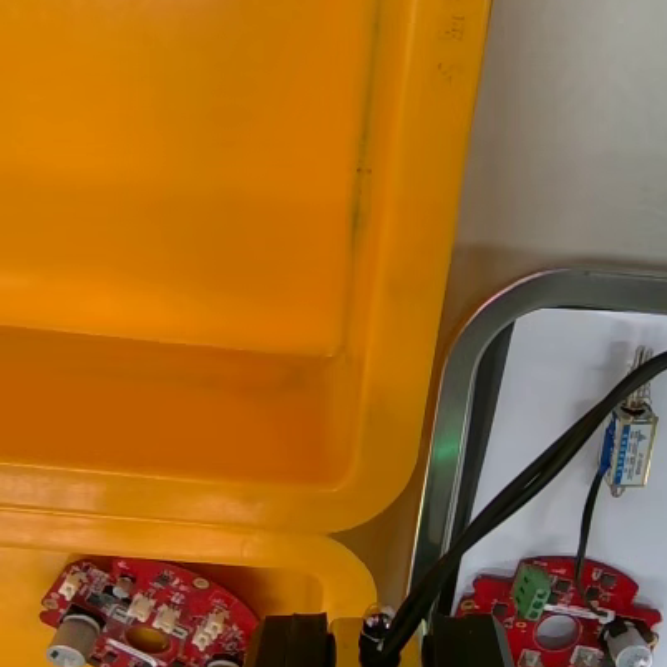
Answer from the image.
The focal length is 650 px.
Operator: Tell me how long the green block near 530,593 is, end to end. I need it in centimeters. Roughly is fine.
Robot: ~2 cm.
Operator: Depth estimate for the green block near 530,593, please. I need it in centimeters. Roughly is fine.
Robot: ~26 cm.
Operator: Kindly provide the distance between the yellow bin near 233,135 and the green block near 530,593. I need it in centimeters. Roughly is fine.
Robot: ~20 cm.
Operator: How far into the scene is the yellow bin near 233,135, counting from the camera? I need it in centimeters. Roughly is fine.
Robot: ~20 cm.
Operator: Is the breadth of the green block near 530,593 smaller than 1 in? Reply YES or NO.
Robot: YES.
